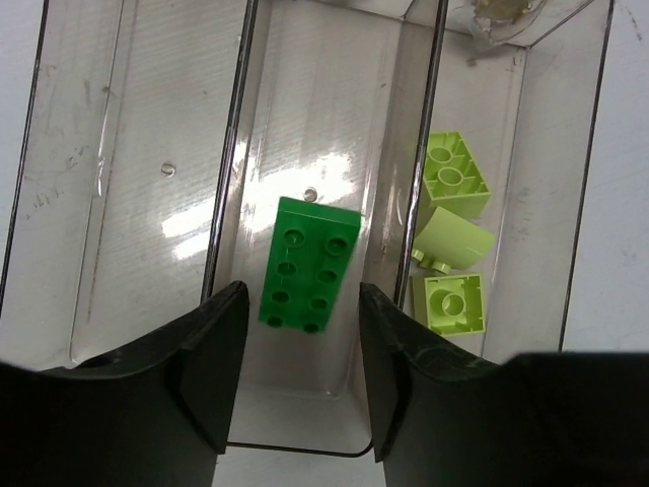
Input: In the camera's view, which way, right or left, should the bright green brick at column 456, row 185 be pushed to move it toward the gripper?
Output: Left.
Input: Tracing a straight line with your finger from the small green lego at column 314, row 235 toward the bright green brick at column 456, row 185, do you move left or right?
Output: Right.
